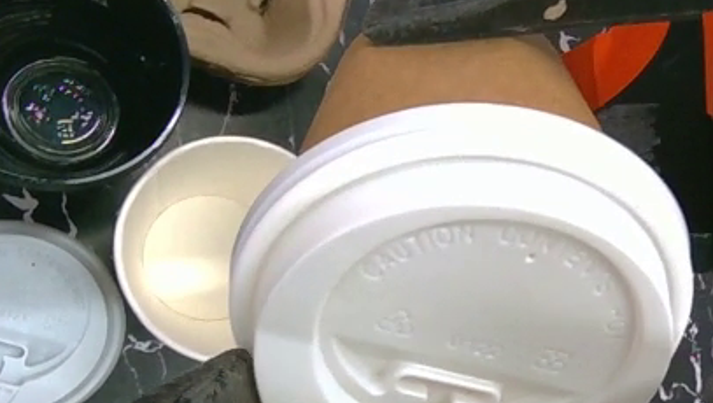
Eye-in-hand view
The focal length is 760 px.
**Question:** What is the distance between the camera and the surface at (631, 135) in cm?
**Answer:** 22.3

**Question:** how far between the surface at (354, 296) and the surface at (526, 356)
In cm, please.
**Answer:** 3.4

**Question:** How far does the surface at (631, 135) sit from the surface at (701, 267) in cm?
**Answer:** 4.5

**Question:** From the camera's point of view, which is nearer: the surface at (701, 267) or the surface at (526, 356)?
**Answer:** surface at (526, 356)

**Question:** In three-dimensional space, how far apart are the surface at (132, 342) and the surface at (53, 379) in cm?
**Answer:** 3.8

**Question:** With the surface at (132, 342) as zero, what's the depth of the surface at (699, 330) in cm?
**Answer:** 10.4

